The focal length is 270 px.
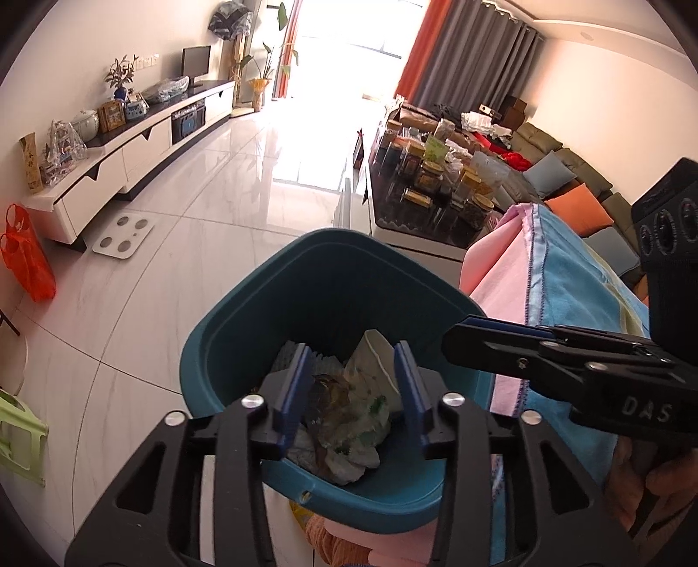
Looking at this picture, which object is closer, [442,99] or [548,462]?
[548,462]

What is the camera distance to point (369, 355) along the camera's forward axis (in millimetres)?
237

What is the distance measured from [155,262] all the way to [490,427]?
1.168m

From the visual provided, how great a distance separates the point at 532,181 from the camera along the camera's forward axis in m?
1.727

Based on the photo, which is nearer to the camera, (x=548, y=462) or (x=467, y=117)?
(x=548, y=462)

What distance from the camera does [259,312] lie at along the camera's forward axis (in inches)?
6.99

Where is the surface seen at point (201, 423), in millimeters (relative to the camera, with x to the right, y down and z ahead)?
(-47, 45, 65)

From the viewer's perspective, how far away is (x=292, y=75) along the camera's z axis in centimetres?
261.1

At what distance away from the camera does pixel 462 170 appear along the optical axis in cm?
86.1

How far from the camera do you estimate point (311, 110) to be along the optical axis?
274.3cm

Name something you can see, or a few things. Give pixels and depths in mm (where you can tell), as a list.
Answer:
- teal trash bin (331, 284): 232 mm
- crumpled paper wad (349, 419)

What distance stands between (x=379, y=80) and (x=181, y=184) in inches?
119.34

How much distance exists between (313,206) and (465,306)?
4.277 feet

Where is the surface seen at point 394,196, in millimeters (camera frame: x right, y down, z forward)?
(135, -275, 849)

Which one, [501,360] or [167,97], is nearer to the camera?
[501,360]

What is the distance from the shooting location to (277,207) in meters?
1.309

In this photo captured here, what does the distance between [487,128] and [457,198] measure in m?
2.135

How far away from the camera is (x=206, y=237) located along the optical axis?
1.032 meters
